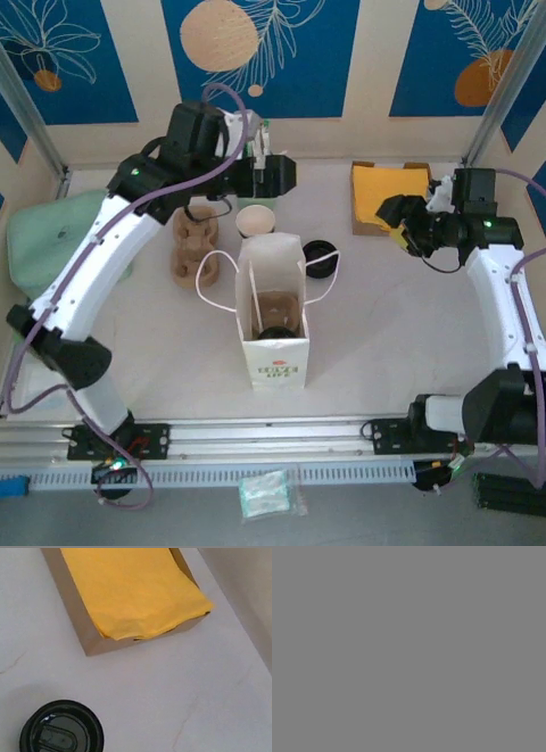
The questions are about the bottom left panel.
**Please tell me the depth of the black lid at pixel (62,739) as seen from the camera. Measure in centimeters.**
43.7 centimetres.

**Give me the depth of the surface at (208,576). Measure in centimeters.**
73.6 centimetres.

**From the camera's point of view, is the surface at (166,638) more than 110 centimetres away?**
No.

